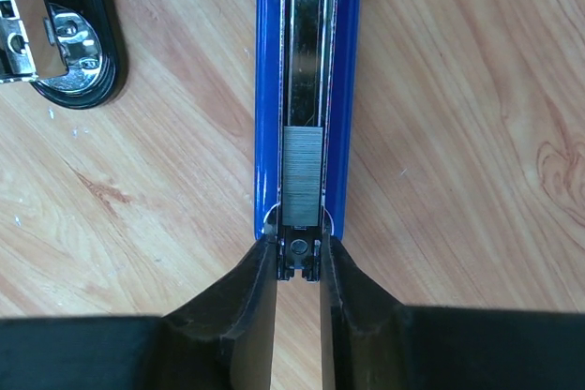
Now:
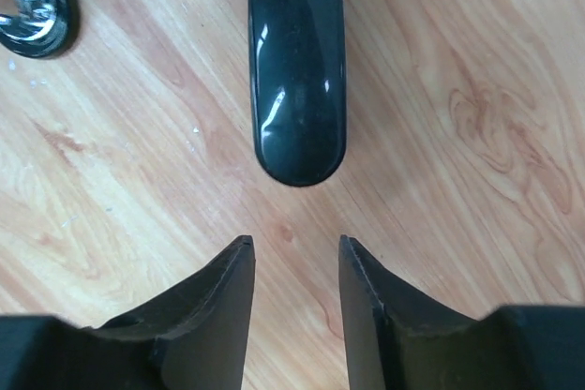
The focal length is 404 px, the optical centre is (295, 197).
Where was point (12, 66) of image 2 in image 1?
[52, 114]
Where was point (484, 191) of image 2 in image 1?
[563, 245]
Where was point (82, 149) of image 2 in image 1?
[129, 200]
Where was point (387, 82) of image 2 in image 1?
[471, 133]
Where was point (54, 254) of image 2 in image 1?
[100, 302]
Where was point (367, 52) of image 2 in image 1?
[452, 102]
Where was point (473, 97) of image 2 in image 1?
[565, 150]
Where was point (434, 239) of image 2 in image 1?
[504, 291]
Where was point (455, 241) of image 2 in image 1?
[526, 293]
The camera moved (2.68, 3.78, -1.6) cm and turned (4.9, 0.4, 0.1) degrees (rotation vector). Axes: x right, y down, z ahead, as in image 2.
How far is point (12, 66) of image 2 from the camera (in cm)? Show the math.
Same point in image 1: (52, 114)
Lens distortion: small
Corrected for the turn = (52, 114) rotated by (-4.9, -0.4, -0.1) degrees = (51, 150)
Parallax in y = 150 − 66 = 84 px
Pixels from centre = 150 − 197 = -47 px
Depth = (focal length × move down − pixels from centre × move ahead) ÷ parallax = (404 × 3.78 − (-47) × (-1.6)) ÷ 84 = (1527.12 − 75.2) ÷ 84 = 1451.92 ÷ 84 = 17.3 cm
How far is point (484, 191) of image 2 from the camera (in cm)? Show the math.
Same point in image 1: (563, 245)
Lens distortion: small
Corrected for the turn = (563, 245) rotated by (-4.9, -0.4, -0.1) degrees = (563, 280)
Parallax in y = 280 − 191 = 89 px
Pixels from centre = 280 − 197 = 83 px
Depth = (focal length × move down − pixels from centre × move ahead) ÷ parallax = (404 × 3.78 − 83 × (-1.6)) ÷ 89 = (1527.12 − (-132.8)) ÷ 89 = 1659.92 ÷ 89 = 18.7 cm
